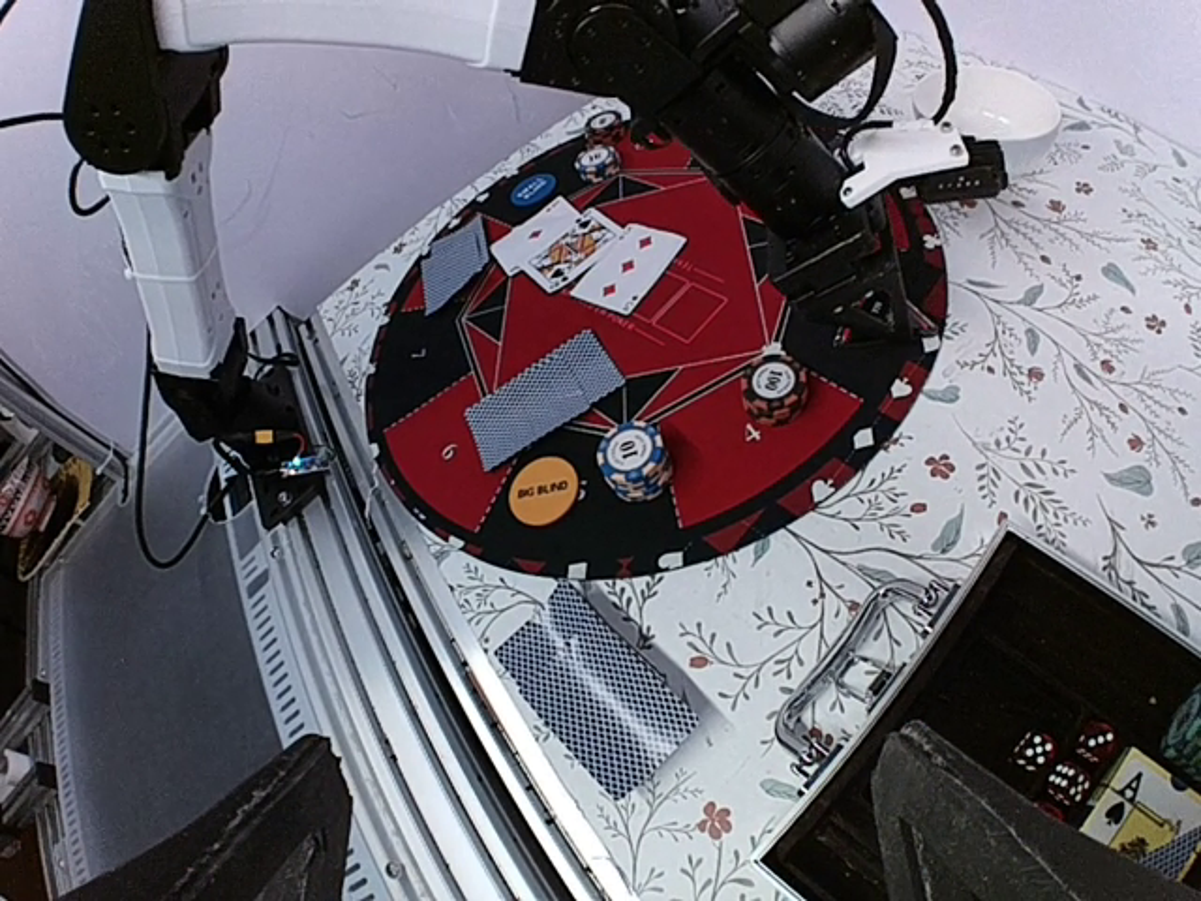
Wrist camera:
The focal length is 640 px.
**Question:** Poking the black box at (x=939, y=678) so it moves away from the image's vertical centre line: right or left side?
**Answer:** left

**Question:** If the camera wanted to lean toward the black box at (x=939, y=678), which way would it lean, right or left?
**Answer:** right

